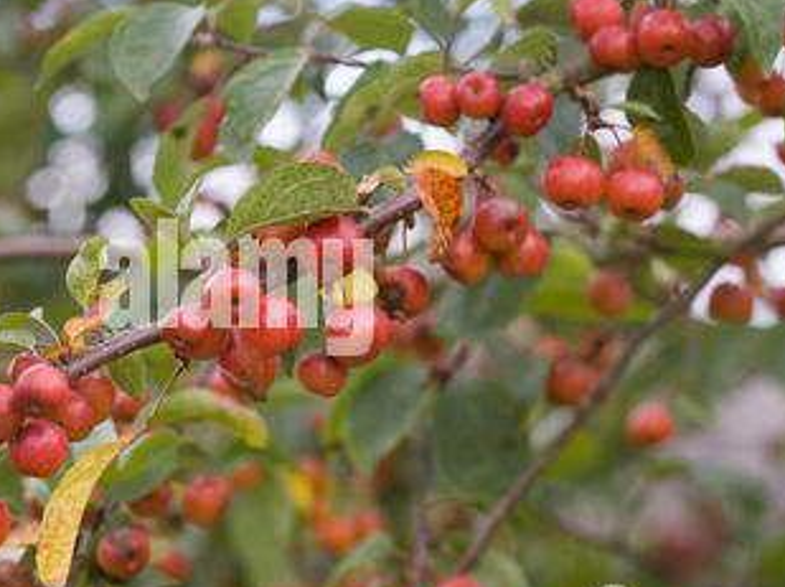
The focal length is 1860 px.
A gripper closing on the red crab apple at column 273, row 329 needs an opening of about 0.019 meters.
